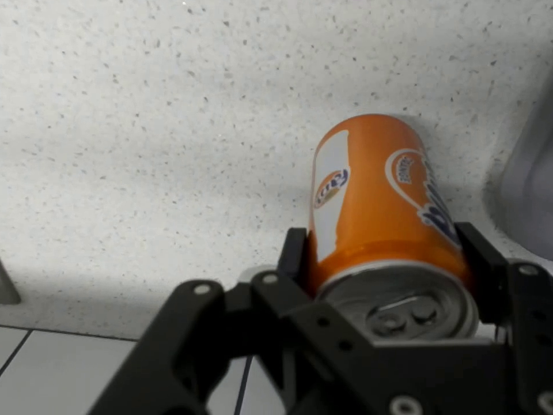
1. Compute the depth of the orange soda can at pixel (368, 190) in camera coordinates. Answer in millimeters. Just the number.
151
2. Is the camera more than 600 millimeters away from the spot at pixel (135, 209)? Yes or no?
No.
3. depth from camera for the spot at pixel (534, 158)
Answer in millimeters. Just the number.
198
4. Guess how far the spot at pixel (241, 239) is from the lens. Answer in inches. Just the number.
11.3
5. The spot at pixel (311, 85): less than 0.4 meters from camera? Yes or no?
Yes.
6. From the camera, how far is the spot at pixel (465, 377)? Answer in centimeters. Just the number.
8.2
